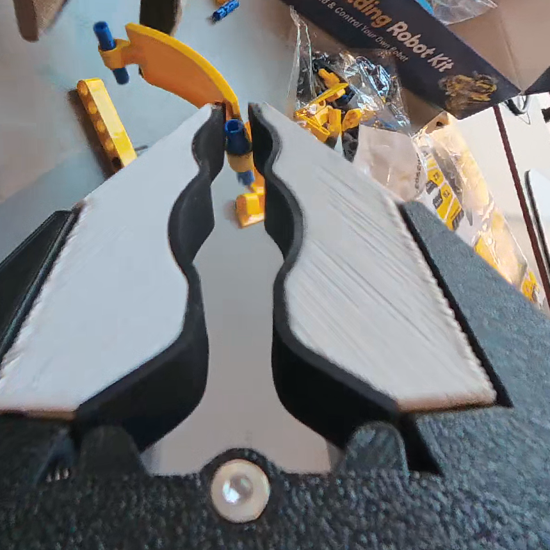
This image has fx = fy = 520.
Tell me the distance from the viewpoint to point (533, 106).
(1) 388 mm (2) 1102 mm (3) 654 mm (4) 1857 mm
(3) 654 mm
Tell me the distance from the viewpoint to point (320, 320).
(1) 159 mm (2) 78 mm (3) 39 mm (4) 322 mm
(2) 78 mm
Tell me the distance from the viewpoint to point (527, 429).
(1) 69 mm (2) 44 mm
(1) 69 mm
Tell me the distance from the viewpoint to point (76, 195).
(1) 816 mm (2) 184 mm (3) 387 mm
(2) 184 mm
Tell me the distance from the viewpoint to point (102, 464).
(1) 34 mm (2) 112 mm (3) 19 mm (4) 62 mm
(4) 62 mm
Tell me the distance from the viewpoint to point (346, 13).
(1) 149 mm (2) 316 mm
(2) 316 mm
Please tell me the depth of point (320, 73) as seen from the camera.
(1) 166 mm (2) 303 mm
(2) 303 mm
